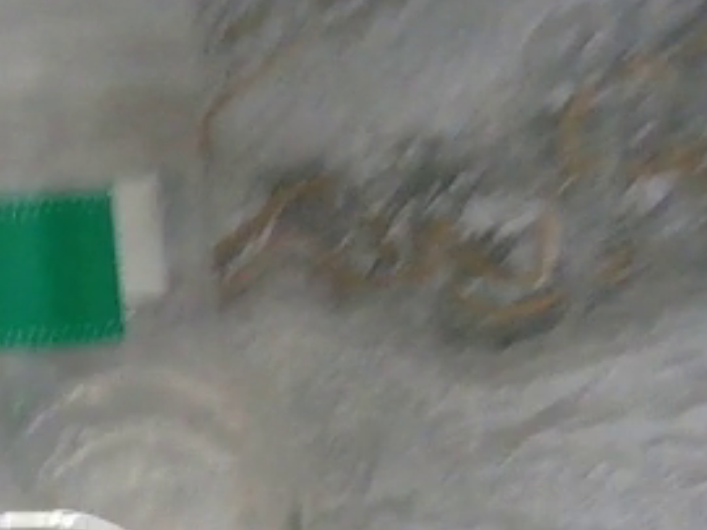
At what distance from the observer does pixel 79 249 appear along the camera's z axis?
128mm

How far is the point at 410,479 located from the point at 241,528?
0.100ft

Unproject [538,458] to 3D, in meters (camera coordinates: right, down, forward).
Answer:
(0.030, 0.032, 0.171)

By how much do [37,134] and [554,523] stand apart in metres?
0.107

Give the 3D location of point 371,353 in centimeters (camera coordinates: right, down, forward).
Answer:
(0.3, 1.5, 16.9)

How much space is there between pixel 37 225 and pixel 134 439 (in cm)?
5.7

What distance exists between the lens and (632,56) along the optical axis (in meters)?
0.163

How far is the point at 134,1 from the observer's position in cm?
16.2

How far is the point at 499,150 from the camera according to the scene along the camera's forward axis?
165 mm

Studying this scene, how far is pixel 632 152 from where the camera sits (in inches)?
6.49

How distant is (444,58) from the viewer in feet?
0.535

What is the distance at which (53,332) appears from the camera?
127 millimetres

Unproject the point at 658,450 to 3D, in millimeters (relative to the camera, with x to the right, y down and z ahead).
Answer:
(50, 31, 171)

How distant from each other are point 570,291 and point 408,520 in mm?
47

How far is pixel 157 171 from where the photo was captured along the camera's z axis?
6.50 inches

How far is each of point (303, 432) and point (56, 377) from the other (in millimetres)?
43

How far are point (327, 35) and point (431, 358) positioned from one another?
54 mm

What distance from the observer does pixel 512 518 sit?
6.79 inches
